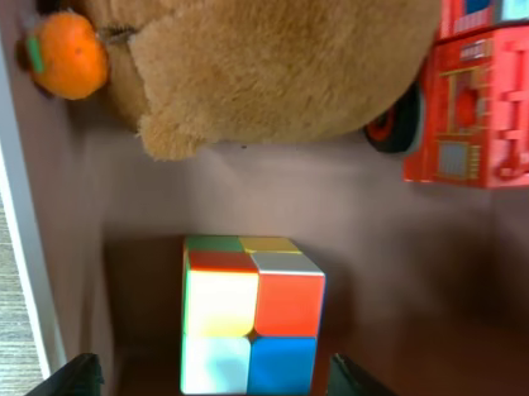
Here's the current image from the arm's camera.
Does a push to the right in the image carry the cube at (255, 282) toward or away from the red toy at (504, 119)?
toward
A mislabeled point sits on the cube at (255, 282) although it was supposed to mark the red toy. Is the mistake an offset to the right or left?
left
Treating the picture as a map oriented with south at the top, which is further south: the cube at (255, 282) or the red toy?
the red toy
